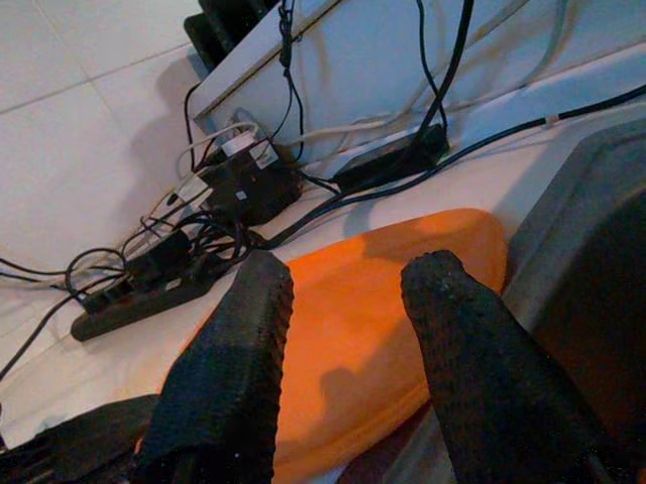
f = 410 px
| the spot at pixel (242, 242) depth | 50.8 cm |
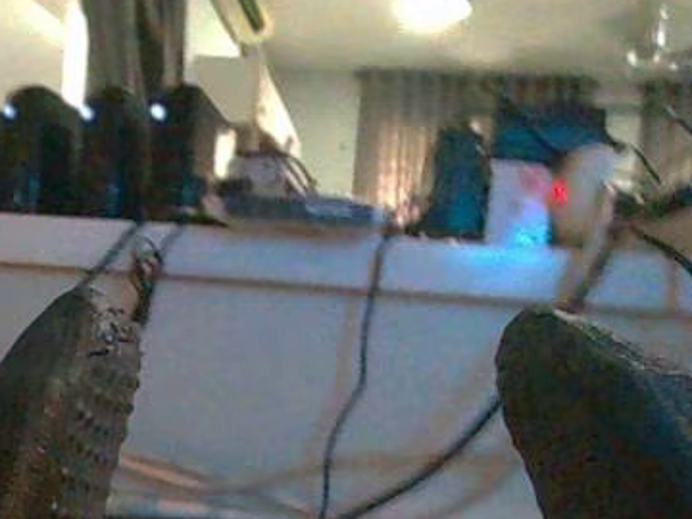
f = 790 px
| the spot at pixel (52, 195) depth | 63.4 cm |
